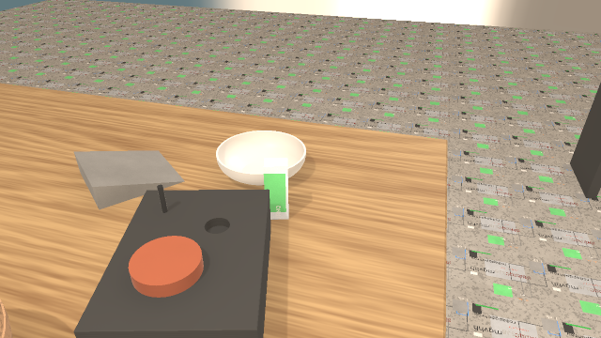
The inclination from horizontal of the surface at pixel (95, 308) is 0°.
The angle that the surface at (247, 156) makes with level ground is 29°.
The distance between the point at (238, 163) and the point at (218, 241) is 18.1cm.
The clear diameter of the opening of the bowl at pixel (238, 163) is 9.3cm.
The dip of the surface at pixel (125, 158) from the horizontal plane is 17°.
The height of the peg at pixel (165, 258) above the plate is 1.1cm.
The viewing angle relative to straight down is 58°.
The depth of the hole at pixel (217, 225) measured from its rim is 0.8cm.
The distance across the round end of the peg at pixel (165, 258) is 4.7cm.
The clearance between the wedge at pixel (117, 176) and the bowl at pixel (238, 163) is 4.2cm.
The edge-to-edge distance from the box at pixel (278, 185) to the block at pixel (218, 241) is 1.2cm.
